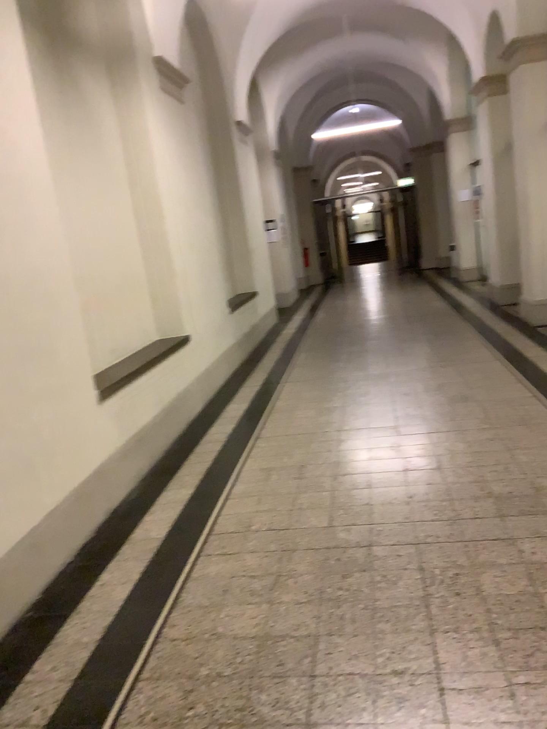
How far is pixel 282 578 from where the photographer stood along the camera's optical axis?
2.57m

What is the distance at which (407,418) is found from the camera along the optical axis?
4.35m

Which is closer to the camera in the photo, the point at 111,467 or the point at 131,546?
the point at 131,546

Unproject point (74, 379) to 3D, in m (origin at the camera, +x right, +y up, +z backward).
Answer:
(-1.03, -0.12, -3.16)

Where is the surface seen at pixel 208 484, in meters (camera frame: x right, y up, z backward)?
(-0.39, -0.78, -3.70)

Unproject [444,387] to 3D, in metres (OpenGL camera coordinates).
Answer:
(1.41, -0.25, -4.95)

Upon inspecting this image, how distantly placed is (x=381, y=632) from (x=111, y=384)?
219 cm

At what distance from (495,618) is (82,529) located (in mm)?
2016

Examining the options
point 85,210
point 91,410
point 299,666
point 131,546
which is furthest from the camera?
point 85,210

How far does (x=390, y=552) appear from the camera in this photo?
2.65 m

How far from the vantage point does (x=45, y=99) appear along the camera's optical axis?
10.6 feet

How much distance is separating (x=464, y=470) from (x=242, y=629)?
166 centimetres

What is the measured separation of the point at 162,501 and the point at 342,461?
1113mm

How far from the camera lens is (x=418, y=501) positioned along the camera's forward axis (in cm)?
308

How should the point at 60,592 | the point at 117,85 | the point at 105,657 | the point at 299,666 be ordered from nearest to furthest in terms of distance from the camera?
1. the point at 299,666
2. the point at 105,657
3. the point at 60,592
4. the point at 117,85

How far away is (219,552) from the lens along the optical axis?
286 cm

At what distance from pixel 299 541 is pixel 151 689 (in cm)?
102

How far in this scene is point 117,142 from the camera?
4.71 m

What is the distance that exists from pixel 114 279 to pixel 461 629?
3.28 m

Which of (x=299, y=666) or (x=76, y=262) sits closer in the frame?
(x=299, y=666)

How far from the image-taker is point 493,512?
2.86 metres

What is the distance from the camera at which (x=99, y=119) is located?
14.5 ft
